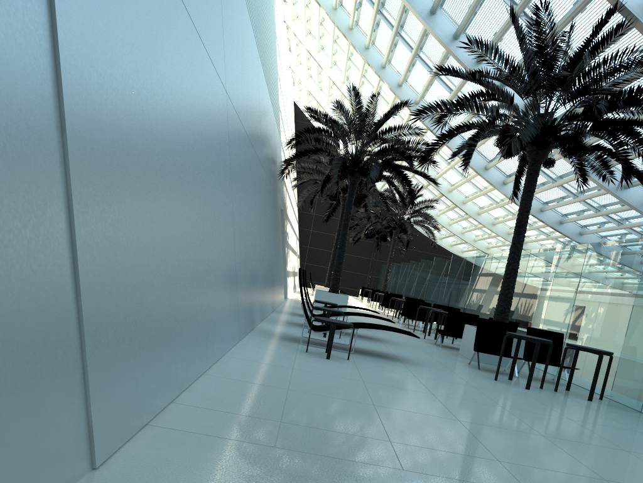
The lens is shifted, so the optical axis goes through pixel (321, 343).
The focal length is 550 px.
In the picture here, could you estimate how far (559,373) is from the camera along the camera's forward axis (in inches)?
337

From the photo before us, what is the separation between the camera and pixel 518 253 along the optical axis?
435 inches

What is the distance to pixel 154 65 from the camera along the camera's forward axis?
3824mm

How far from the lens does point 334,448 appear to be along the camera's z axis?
11.9 ft

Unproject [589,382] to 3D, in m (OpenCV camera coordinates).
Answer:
(4.71, 0.67, 9.60)

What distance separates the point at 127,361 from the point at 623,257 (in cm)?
891

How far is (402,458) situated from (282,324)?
7.50 meters

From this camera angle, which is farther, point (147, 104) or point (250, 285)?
point (250, 285)

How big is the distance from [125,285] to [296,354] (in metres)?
4.38

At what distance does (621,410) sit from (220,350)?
576cm

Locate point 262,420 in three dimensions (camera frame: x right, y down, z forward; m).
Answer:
(-0.43, 0.55, 3.95)

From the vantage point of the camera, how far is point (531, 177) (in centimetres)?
1089

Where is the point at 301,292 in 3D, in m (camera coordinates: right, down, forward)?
(-0.32, -0.82, 8.74)

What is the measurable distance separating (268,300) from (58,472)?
404 inches

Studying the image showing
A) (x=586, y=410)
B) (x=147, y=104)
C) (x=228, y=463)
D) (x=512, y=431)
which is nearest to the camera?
(x=228, y=463)

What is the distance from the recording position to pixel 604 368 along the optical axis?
9.22 metres

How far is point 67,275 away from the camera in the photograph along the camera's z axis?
2412 millimetres

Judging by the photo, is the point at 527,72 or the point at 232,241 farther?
the point at 527,72

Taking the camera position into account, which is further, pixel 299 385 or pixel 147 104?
pixel 299 385

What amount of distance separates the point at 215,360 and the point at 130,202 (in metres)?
2.71

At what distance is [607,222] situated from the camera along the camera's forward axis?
2089 centimetres

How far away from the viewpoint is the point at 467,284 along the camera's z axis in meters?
18.3

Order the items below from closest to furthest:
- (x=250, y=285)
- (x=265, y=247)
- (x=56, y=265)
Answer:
1. (x=56, y=265)
2. (x=250, y=285)
3. (x=265, y=247)
